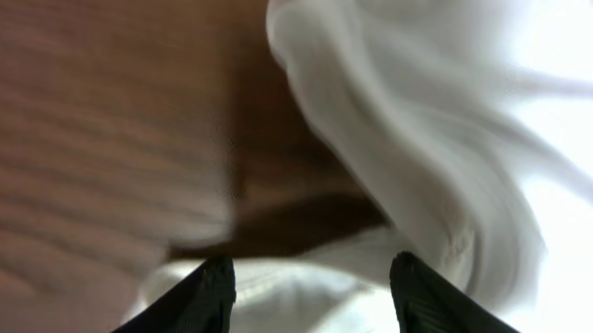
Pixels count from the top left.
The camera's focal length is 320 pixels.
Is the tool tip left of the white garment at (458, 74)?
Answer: yes
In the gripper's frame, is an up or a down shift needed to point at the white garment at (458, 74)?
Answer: up
